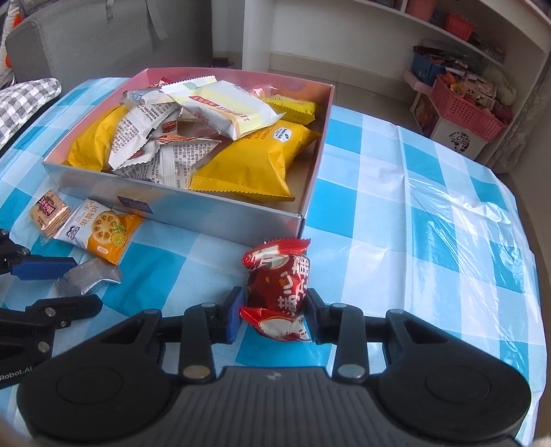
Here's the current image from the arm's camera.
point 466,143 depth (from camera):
78 centimetres
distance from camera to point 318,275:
18 centimetres
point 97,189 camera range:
18 centimetres
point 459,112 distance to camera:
68 centimetres
